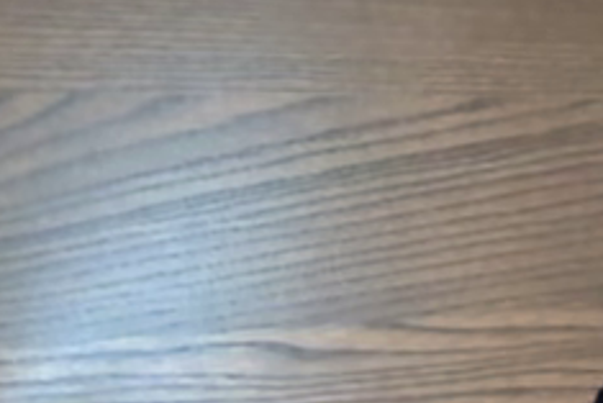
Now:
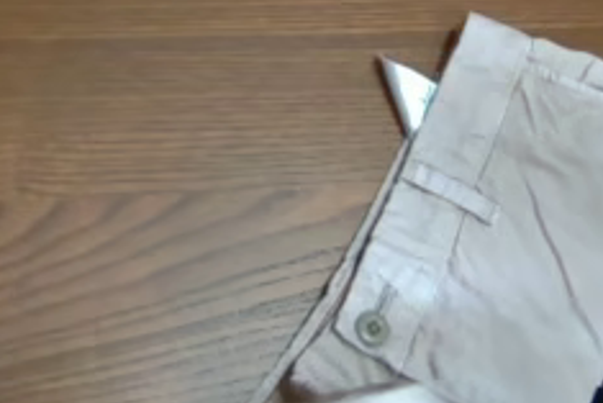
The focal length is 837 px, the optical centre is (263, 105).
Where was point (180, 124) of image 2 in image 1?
[67, 20]
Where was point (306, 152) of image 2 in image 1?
[197, 58]
